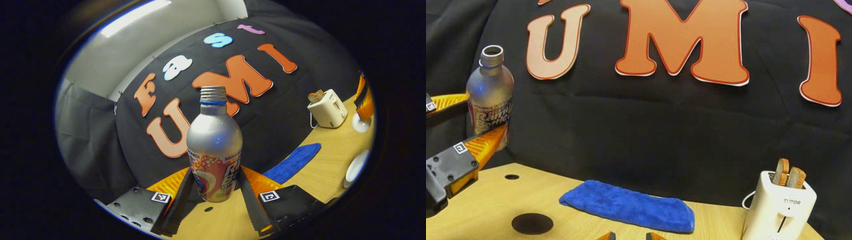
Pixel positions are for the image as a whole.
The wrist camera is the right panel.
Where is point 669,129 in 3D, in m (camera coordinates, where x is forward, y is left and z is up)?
(0.564, -0.084, -0.028)

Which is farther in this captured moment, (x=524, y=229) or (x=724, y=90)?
(x=724, y=90)

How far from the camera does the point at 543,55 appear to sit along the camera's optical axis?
0.723 m

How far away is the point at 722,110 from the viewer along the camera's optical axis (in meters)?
0.508

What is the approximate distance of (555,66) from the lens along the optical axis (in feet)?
2.279

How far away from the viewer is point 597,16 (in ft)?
2.080

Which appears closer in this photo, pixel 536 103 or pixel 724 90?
pixel 724 90

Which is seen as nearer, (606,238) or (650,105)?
(606,238)

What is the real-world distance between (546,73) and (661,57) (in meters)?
0.442

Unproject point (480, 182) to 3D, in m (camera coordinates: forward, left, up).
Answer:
(0.515, 0.540, -0.221)

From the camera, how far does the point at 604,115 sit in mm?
628

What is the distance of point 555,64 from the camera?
697mm

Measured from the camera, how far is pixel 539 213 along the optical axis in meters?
0.410

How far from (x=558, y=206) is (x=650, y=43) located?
57.5cm

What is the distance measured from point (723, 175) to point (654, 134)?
0.238 metres

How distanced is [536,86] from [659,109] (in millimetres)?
505

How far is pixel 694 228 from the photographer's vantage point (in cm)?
41.5
